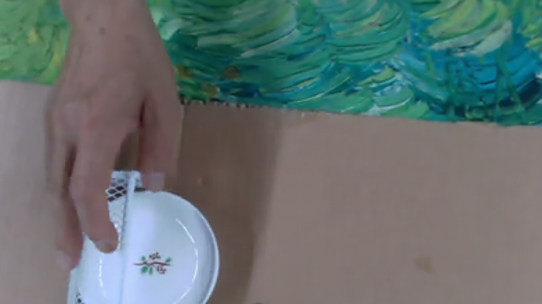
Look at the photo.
[request] how far between the spot at pixel (x=275, y=62) and the spot at pixel (x=253, y=277)
(Unit: inches) Tell me briefly.
[reply] Around 6.5 in, point to point.
[request] Which one is more distant from the lens: the spot at pixel (x=438, y=122) or the spot at pixel (x=83, y=181)? Answer in a sentence.
[reply] I'd go with the spot at pixel (x=438, y=122).
[request] Give a pixel on the plate, and its distance along the optical axis in inches.
[reply] (x=148, y=264), 17.9 in
[request] Locate the cardboard sheet with one point.
[reply] (x=436, y=238)
